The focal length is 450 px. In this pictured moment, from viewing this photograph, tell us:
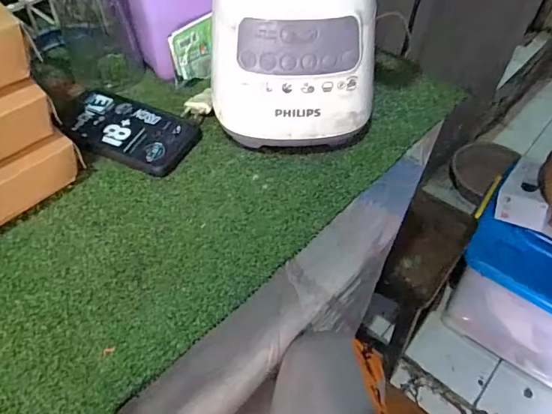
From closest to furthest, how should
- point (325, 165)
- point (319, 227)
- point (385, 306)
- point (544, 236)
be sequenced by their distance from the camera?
point (319, 227), point (325, 165), point (544, 236), point (385, 306)

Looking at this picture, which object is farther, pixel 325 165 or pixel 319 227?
pixel 325 165

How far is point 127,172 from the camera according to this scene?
0.432m

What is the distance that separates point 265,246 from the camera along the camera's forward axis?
15.13 inches

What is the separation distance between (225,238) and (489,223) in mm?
974

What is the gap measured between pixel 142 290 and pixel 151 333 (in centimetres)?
3.7

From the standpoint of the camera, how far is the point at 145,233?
389 mm

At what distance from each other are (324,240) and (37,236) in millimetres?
353

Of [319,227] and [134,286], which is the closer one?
[134,286]

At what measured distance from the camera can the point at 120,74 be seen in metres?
0.539

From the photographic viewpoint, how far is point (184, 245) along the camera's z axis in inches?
15.06

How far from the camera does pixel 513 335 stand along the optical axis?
1244 millimetres

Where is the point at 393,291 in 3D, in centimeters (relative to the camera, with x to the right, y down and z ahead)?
(27.2, 19.6, 104.8)

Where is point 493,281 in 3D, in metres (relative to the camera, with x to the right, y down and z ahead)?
(0.560, 0.192, 1.165)

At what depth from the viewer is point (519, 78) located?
214.6cm

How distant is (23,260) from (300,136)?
0.852ft

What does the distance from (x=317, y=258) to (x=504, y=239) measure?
738 mm

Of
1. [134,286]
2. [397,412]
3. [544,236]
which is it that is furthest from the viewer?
[544,236]

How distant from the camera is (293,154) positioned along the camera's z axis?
0.453 meters

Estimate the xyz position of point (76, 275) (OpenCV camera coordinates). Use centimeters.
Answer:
(-16.0, 5.5, 36.1)

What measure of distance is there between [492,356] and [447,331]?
144 millimetres

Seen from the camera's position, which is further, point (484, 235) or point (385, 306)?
point (385, 306)

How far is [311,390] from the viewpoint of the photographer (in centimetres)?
53.3
